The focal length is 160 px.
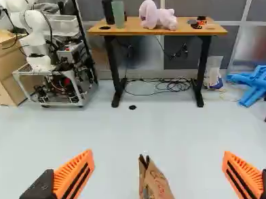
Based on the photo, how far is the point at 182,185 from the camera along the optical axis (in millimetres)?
951

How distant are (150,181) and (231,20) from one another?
5.877 feet

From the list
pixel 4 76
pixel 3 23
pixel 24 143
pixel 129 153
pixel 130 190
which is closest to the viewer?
pixel 130 190

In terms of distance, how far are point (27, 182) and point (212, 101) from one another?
1.748 metres

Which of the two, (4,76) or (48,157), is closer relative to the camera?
(48,157)

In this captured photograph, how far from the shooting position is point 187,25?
1437mm

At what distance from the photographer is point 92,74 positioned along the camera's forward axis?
76.42 inches

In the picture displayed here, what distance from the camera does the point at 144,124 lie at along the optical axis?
1.481m

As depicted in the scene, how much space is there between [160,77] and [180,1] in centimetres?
80.1

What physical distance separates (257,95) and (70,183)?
6.588ft

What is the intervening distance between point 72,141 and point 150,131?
2.158 feet

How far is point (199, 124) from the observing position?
1.397m

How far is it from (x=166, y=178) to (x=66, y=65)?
4.226 ft

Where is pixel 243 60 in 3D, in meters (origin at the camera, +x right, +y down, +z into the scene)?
(1.339, -0.489, 1.853)

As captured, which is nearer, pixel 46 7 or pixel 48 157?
pixel 48 157

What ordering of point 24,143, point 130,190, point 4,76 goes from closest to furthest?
point 130,190 < point 24,143 < point 4,76

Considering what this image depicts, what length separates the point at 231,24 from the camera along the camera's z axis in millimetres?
1674

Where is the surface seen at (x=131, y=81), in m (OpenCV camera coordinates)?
(-0.010, -0.229, 2.135)

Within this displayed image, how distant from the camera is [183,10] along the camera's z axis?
5.498 feet

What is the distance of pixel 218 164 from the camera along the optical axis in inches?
40.65

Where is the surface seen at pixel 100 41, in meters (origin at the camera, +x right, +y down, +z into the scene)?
(-0.344, -0.614, 1.923)

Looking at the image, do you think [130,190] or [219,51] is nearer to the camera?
[130,190]

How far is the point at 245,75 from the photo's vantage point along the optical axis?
1813mm
